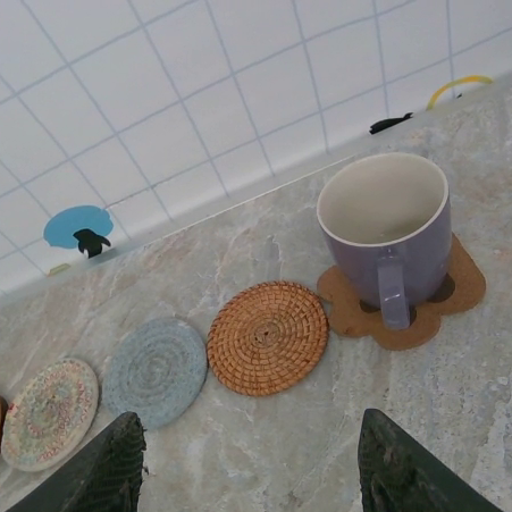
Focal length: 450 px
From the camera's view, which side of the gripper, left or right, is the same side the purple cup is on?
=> Right.
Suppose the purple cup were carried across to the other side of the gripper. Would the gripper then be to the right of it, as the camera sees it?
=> Yes.
